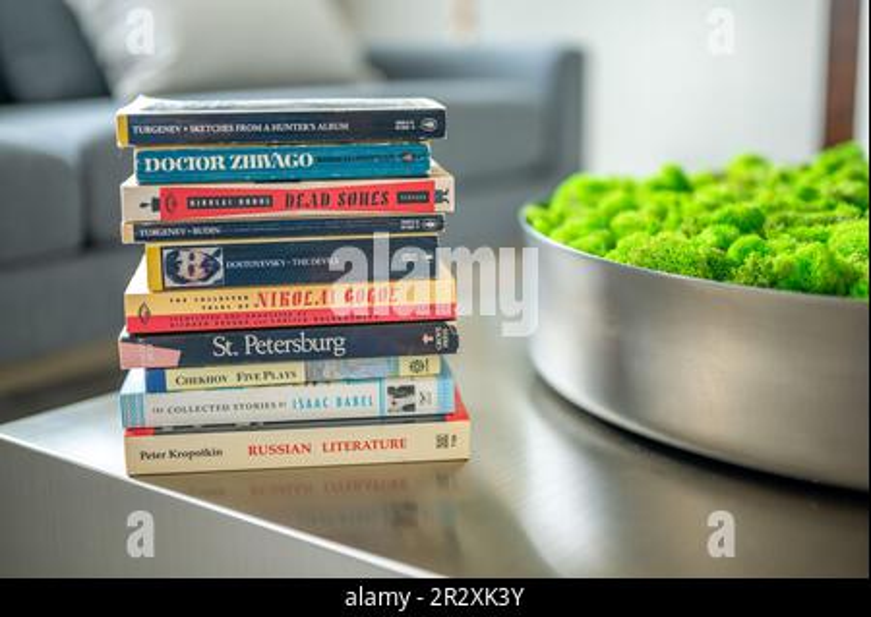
**Question:** Does a 90 millimetres opening suffice to grasp the stack of books across its width? Answer yes or no.
**Answer:** No.

**Question:** Does a 30 millimetres opening suffice to grasp the blue book spine seen at (289, 345) across its width? Answer yes or no.
**Answer:** Yes.

**Question:** What is the longest dimension of the blue book spine seen at (289, 345)?
**Answer:** 207 millimetres.

